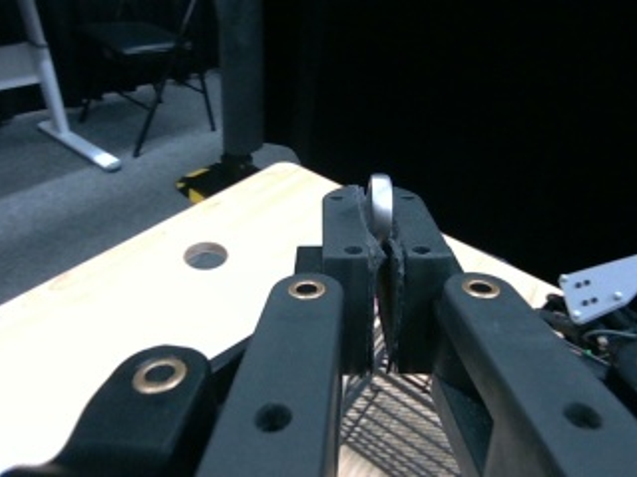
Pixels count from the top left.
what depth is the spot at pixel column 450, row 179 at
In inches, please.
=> Close to 44.1 inches.
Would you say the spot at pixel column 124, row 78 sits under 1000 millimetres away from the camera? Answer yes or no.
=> no
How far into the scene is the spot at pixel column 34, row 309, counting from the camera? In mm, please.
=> Estimated at 431 millimetres.
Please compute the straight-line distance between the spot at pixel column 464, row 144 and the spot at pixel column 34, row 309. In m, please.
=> 0.945 metres
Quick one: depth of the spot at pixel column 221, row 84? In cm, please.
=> The depth is 153.1 centimetres.
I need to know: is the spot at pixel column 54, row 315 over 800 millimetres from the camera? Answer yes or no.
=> no
